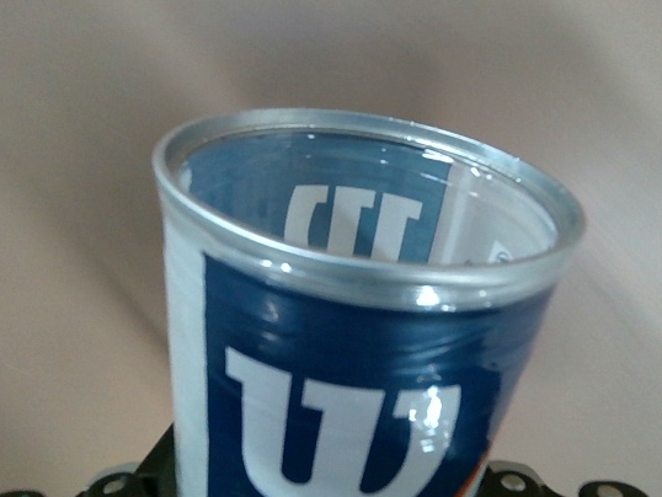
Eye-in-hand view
<question>Between the spot at (268,4) and the spot at (368,399), what's closest to the camera? Return JSON.</question>
<answer>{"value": "spot at (368,399)"}</answer>
<question>whats closer to the camera the spot at (463,429) or the spot at (48,473)
Return JSON.</question>
<answer>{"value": "spot at (463,429)"}</answer>
<question>What's the distance from my viewpoint to the spot at (112,203)? Use centimetres. Round it. Return JSON.</question>
<answer>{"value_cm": 23}</answer>
<question>If you stretched a string from the spot at (368,399) straight to the spot at (174,185), how long would it be? Use centimetres. Round it. Return JSON.</question>
<answer>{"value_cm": 6}</answer>
<question>Out of the spot at (169,369) and the tennis can seen at (359,359), which one is the farther away? Return JSON.</question>
<answer>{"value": "spot at (169,369)"}</answer>
<question>Does the gap between the lens and the spot at (174,185) exceed 7 cm? Return JSON.</question>
<answer>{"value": true}</answer>
